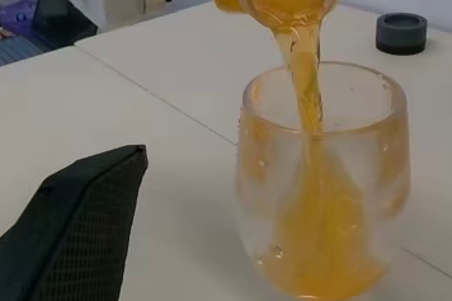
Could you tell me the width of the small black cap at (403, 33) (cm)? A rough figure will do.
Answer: Probably around 6 centimetres.
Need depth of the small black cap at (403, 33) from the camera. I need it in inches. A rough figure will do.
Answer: Close to 25 inches.
